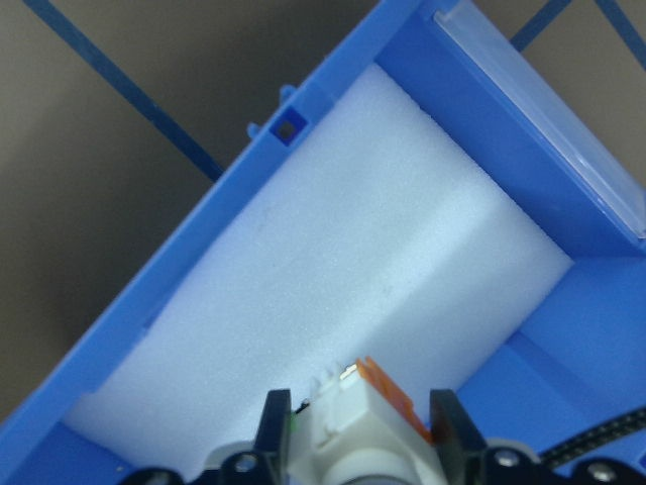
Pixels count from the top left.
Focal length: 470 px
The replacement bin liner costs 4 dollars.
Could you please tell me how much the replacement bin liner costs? 4 dollars
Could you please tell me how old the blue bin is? I can't tell the bin's age from this photo.
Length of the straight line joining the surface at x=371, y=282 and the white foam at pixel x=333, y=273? That's roughly 0.021 meters.
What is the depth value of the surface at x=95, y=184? About 0.230 meters from the camera.
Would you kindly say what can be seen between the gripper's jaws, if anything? There is a white and orange object between the jaws, but I can't tell for sure whether it is being held or is part of the gripper.
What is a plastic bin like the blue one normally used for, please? Storing or sorting items
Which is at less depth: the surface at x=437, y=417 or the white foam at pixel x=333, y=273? Closer: the surface at x=437, y=417
